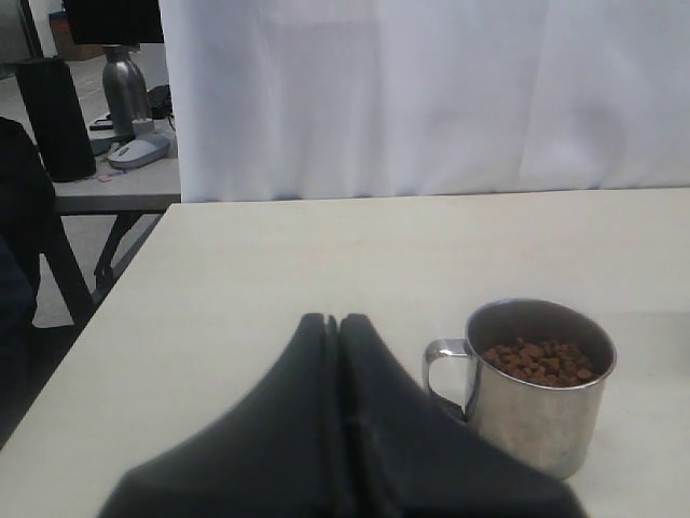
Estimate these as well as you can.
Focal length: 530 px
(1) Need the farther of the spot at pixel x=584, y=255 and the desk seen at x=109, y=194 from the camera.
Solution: The desk seen at x=109, y=194.
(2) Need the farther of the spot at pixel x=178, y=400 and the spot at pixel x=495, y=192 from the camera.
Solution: The spot at pixel x=495, y=192.
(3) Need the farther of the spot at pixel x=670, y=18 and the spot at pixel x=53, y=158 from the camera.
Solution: The spot at pixel x=53, y=158.
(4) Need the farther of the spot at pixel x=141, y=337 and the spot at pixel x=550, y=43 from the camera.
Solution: The spot at pixel x=550, y=43.
